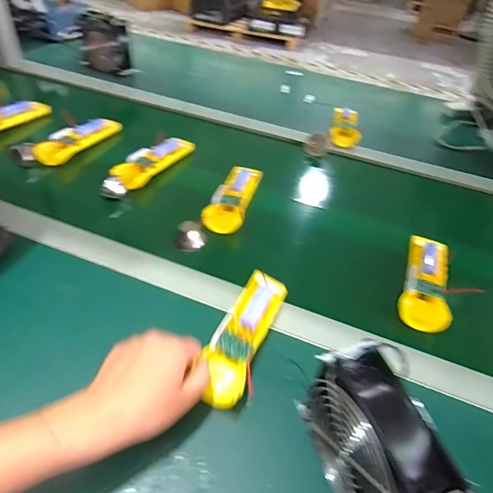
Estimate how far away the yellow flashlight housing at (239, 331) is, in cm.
41.7
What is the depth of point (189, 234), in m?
0.530
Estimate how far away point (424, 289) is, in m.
0.496
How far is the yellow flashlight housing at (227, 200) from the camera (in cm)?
60.7
